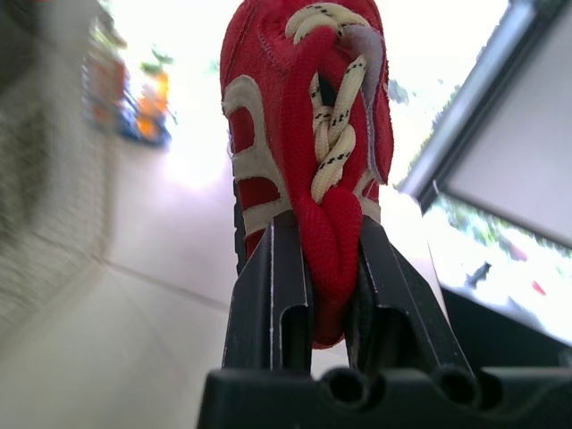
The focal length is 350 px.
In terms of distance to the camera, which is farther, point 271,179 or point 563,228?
point 563,228

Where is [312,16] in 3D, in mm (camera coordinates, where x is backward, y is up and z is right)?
(-92, 52, 8)

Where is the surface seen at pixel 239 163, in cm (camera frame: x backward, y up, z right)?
(-10.5, 1.5, -1.3)

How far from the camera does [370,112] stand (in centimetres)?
9.1

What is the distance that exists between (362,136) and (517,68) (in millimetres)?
844

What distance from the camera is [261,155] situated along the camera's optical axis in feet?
0.318

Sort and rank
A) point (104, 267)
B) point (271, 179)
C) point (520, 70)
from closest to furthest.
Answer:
1. point (271, 179)
2. point (104, 267)
3. point (520, 70)

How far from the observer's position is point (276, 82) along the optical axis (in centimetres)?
8.8

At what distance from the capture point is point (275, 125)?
8.5 cm

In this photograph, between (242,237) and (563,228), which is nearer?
(242,237)

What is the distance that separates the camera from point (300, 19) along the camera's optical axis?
93mm

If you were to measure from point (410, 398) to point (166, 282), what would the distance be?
1.124 feet

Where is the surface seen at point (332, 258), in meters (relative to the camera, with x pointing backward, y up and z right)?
(-0.069, -0.009, 0.010)

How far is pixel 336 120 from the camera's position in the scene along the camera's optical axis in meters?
0.082

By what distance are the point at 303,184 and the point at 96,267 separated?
12.92 inches

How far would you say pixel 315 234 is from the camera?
0.230 ft

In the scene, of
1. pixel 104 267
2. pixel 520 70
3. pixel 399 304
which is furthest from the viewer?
pixel 520 70

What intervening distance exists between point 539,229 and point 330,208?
96.5 cm

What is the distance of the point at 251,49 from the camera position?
0.108 meters

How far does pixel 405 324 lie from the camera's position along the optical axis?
2.40 inches

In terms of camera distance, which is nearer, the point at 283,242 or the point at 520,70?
the point at 283,242

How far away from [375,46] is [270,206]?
0.048 metres

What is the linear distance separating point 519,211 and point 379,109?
0.910 metres
